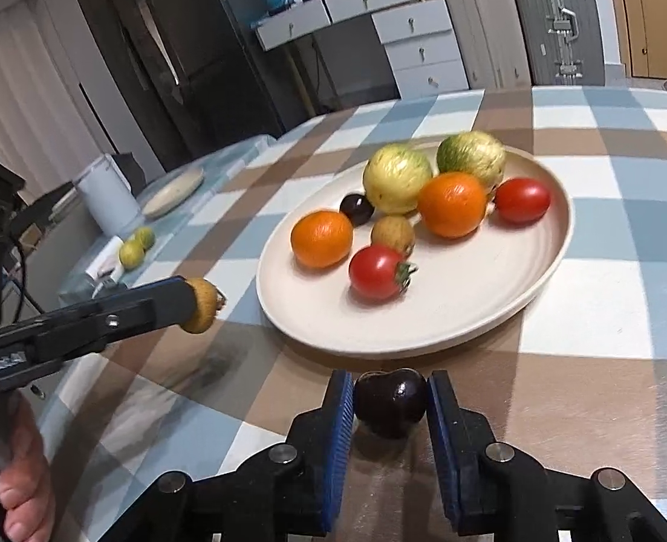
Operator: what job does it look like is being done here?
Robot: sorting fruit with grippers
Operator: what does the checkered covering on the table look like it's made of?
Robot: fabric, or something cloth-like
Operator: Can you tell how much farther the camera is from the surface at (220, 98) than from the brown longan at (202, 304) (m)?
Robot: 2.230 m.
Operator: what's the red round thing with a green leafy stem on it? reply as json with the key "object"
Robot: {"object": "tomato"}
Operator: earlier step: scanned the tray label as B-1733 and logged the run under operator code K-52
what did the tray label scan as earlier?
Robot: the tray label scanned as B-1733.
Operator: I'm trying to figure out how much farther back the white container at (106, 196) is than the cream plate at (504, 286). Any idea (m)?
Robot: 0.812 m.
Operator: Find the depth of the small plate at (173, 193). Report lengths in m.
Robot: 0.949 m.
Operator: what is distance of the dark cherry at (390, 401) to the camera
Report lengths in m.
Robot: 0.123 m.
